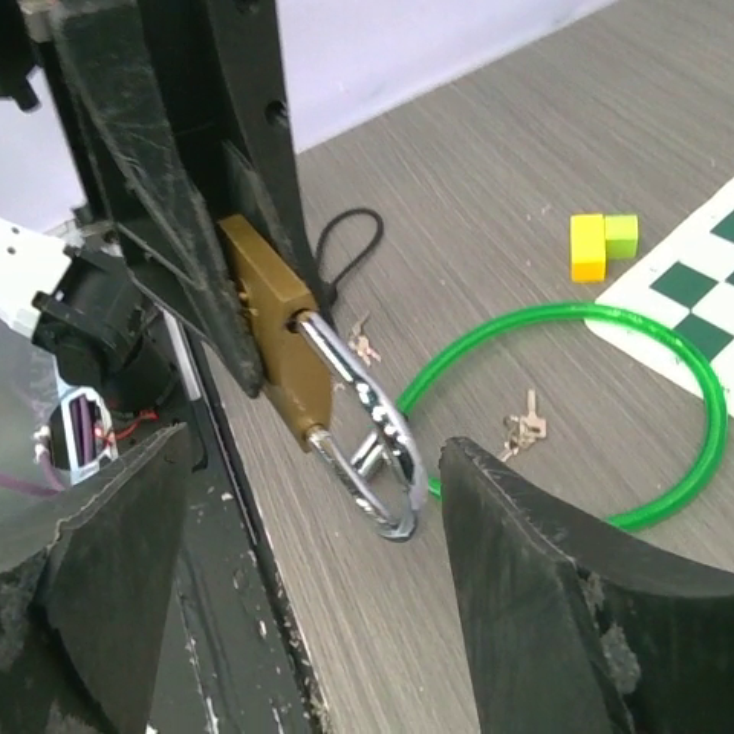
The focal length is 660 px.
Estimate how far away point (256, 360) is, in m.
0.21
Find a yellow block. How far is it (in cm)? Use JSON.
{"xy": [586, 222], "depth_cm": 53.4}
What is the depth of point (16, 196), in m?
0.75
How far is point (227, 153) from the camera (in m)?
0.21
